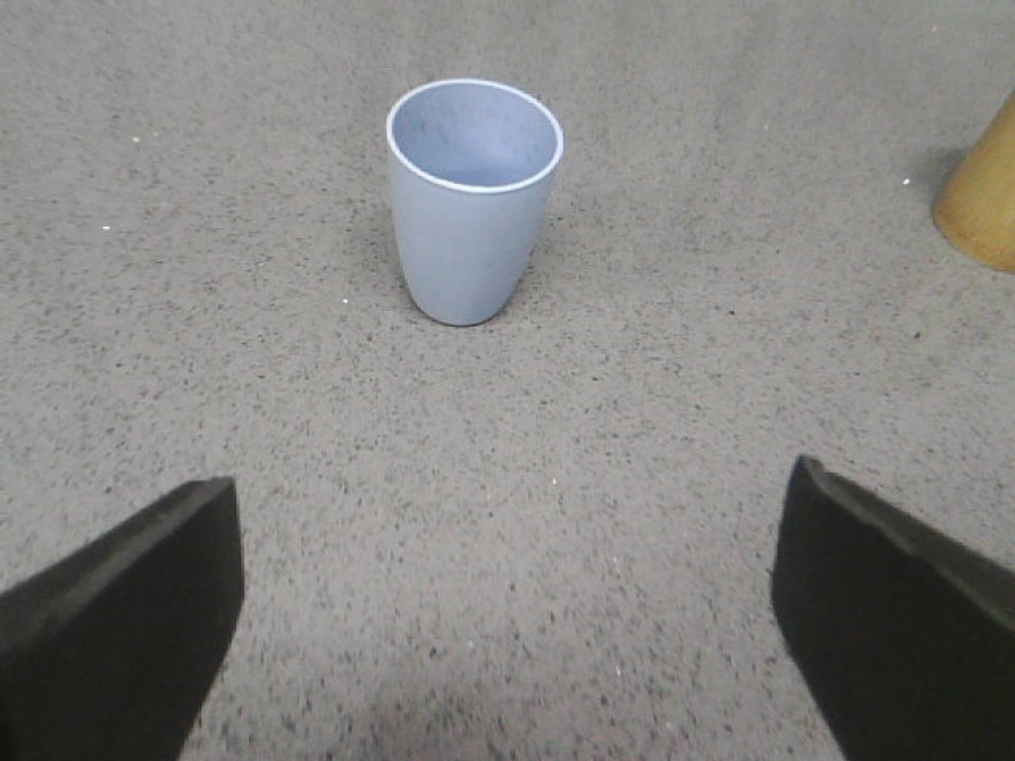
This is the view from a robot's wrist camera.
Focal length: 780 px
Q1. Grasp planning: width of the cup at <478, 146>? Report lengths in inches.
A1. 2.7 in.

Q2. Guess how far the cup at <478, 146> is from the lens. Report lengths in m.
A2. 0.389 m.

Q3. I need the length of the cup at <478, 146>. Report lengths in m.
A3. 0.117 m.

